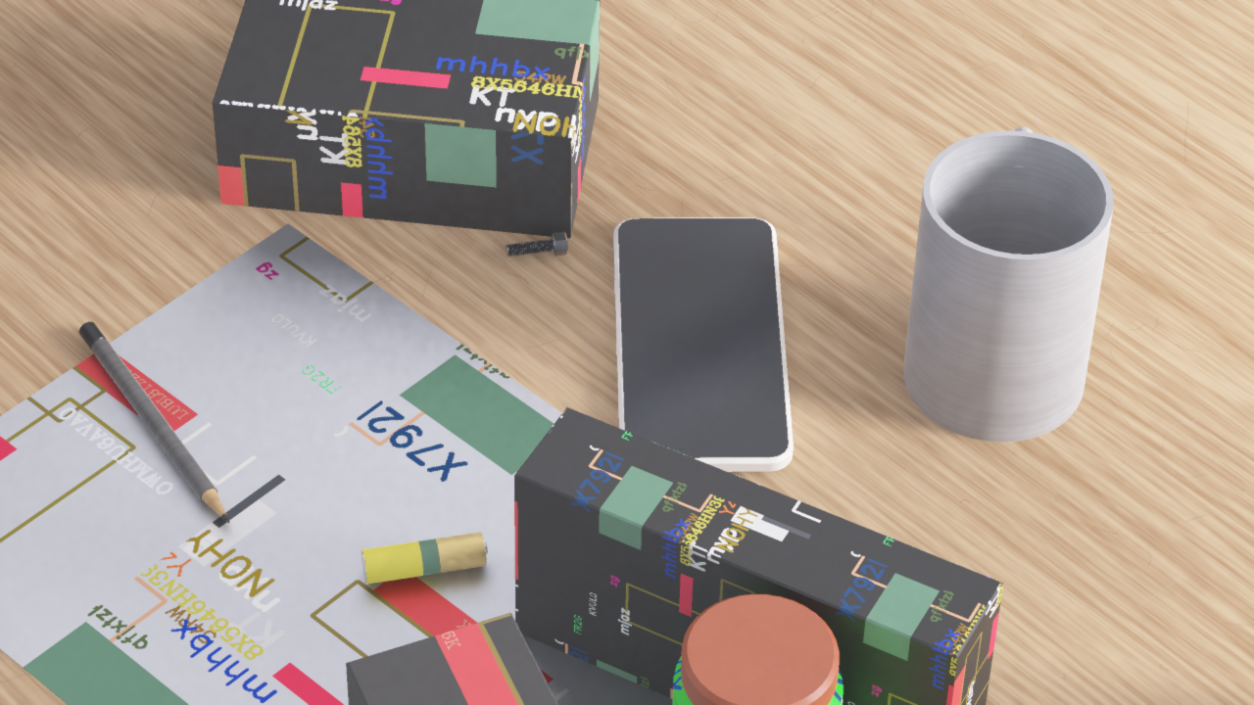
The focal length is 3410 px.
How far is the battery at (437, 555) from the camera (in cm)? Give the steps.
Actual size ≈ 5.2 cm
Edge pixels: (362, 567), (487, 548)
Size in the image = √((487 - 362)² + (567 - 548)²) = 126 px
Depth = focal length · actual size / size in the image = 3410 · 5.2 / 126 = 140.7 cm
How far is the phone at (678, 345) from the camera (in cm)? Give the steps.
Actual size ≈ 7.3 cm
Edge pixels: (617, 347), (784, 342)
Size in the image = √((784 - 617)² + (347 - 342)²) = 167 px
Depth = focal length · actual size / size in the image = 3410 · 7.3 / 167 = 149.1 cm
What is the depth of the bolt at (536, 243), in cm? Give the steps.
Actual size ≈ 2.8 cm
Edge pixels: (505, 244), (567, 243)
Size in the image = √((567 - 505)² + (244 - 243)²) = 62 px
Depth = focal length · actual size / size in the image = 3410 · 2.8 / 62 = 154.0 cm
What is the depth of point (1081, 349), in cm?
144.4
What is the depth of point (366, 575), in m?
1.39
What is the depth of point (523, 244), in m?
1.53
